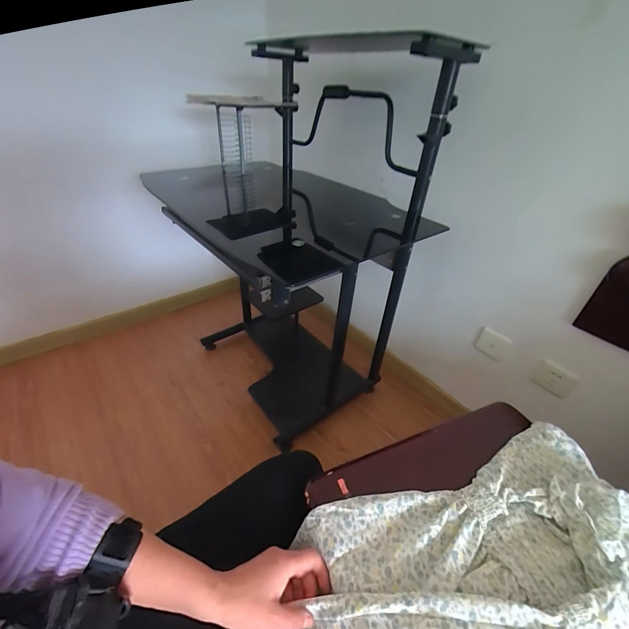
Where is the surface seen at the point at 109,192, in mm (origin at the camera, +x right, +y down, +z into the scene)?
(-684, -408, 1053)

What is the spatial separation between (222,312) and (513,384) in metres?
1.370

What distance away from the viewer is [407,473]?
483 mm

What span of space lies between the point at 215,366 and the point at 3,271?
868 millimetres

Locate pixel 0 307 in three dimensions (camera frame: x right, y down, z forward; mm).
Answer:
(-1226, -27, 1229)

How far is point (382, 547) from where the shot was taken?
392 millimetres

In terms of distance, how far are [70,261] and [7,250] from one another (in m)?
0.193

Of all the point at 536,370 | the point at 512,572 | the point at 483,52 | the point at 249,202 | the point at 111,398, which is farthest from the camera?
the point at 249,202

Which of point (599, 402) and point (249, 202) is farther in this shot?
point (249, 202)

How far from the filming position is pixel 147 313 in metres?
1.801

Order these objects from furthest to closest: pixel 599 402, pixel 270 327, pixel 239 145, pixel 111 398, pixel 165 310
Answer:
pixel 165 310 → pixel 270 327 → pixel 111 398 → pixel 239 145 → pixel 599 402

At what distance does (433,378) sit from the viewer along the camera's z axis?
4.103 feet

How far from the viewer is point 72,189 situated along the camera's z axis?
105.5 centimetres

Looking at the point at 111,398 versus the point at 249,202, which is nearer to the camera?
the point at 111,398

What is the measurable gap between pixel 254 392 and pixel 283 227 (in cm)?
72.3

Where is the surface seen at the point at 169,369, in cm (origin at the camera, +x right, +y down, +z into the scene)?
(-66.6, 25.1, 144.4)

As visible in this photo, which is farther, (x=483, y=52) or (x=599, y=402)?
(x=599, y=402)

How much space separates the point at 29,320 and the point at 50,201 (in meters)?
0.534

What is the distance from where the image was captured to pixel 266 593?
1.121 ft

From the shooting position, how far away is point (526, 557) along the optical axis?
0.385m

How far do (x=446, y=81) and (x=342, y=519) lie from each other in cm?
87.7

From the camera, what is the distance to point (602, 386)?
2.772 ft

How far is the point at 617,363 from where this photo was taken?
0.811 metres
